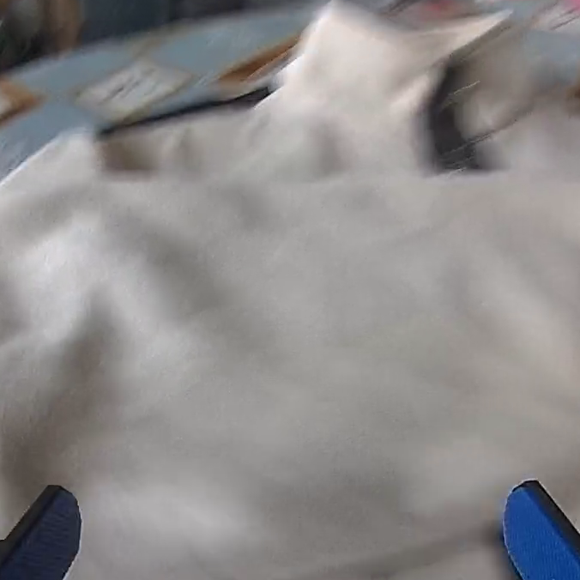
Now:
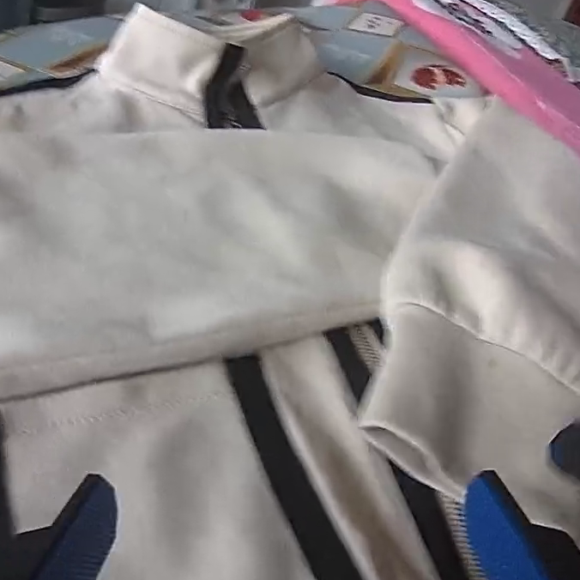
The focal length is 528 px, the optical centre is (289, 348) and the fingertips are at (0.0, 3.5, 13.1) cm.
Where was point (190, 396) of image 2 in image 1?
out of view
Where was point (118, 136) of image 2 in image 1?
[322, 185]
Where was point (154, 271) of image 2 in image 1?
[397, 396]
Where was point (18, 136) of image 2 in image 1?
[192, 185]
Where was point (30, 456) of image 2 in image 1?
out of view
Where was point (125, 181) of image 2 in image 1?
[342, 252]
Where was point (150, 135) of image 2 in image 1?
[363, 184]
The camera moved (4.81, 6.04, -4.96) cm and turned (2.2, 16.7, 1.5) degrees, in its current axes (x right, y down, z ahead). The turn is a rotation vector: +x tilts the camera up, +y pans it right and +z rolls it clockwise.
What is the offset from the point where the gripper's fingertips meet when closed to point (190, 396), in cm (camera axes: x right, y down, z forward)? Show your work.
Match in image 1: out of view, so can't triangulate
Depth by eye ≈ 20.2 cm
Right of the camera = (x - centre x) × depth / focal length = (190 - 289) × 20.2 / 528 = -3.8 cm
Down from the camera = (y - centre y) × depth / focal length = (396 - 348) × 20.2 / 528 = 1.8 cm
From the fingertips = (right, down, depth) - fingertips = (-3.8, 1.8, 20.2) - (0.0, 3.5, 13.1) = (-3.8, -1.7, 7.1) cm
If I closed now, would that point be between the fingertips? no
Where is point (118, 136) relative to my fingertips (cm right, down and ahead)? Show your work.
Match in image 1: (322, 185)
Lens distortion: too large to triangulate
Depth by eye ≈ 29.2 cm
Right of the camera ≈ -10.4 cm
Down from the camera ≈ -12.9 cm
From the fingertips = (right, down, depth) - fingertips = (-10.4, -12.9, 29.2) - (0.0, 3.5, 13.1) = (-10.4, -16.4, 16.1) cm
If I closed now, would that point be between the fingertips? no
